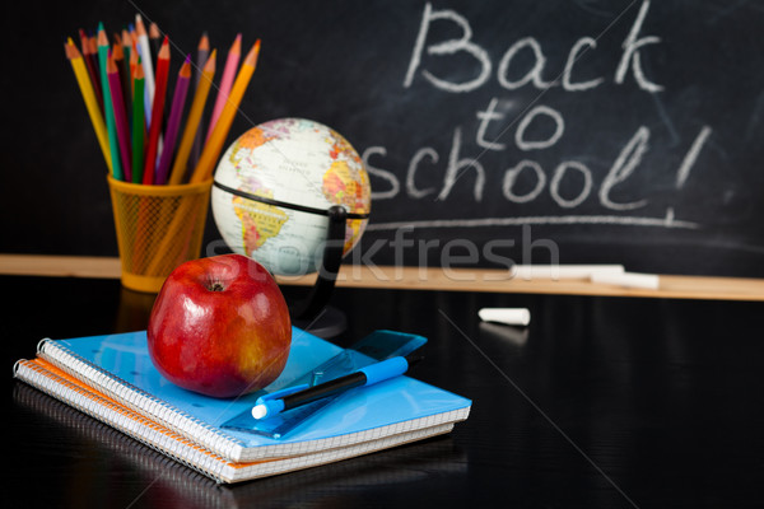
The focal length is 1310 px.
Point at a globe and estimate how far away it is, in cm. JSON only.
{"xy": [289, 194], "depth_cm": 85.4}
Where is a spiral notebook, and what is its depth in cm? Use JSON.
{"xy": [206, 412], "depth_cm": 67.4}
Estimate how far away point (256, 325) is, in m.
0.69
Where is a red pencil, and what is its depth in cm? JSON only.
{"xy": [157, 112], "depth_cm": 90.8}
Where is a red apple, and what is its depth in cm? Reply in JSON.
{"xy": [220, 327], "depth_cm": 68.5}
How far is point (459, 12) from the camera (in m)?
1.07
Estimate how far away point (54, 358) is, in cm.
73.0
